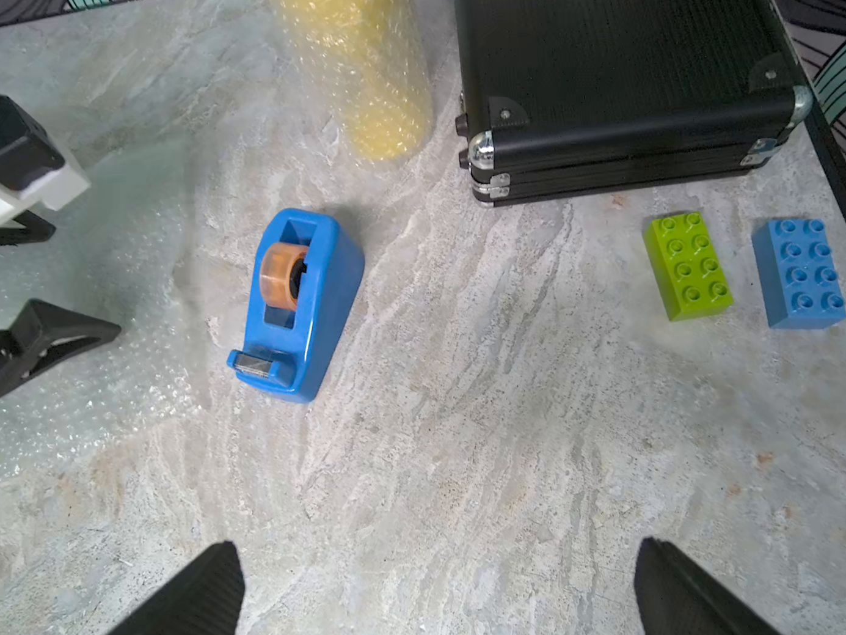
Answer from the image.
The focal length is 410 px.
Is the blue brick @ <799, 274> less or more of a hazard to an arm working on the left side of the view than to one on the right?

less

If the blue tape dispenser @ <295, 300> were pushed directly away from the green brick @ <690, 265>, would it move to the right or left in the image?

left

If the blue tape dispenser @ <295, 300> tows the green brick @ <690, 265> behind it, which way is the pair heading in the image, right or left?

left

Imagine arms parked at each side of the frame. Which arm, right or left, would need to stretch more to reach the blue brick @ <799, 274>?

left

